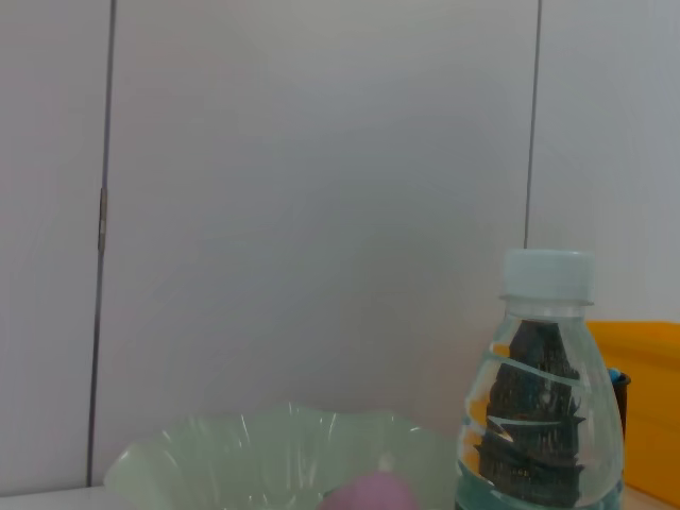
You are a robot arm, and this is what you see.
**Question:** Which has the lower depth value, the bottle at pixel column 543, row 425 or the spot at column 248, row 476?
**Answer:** the bottle at pixel column 543, row 425

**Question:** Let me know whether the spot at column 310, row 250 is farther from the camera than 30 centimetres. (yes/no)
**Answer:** yes

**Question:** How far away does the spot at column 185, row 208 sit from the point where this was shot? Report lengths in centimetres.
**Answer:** 49 centimetres

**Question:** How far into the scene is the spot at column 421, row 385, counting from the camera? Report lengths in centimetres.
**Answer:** 60 centimetres

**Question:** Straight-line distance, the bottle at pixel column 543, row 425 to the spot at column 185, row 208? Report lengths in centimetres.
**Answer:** 34 centimetres

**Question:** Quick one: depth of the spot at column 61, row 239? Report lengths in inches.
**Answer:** 18 inches

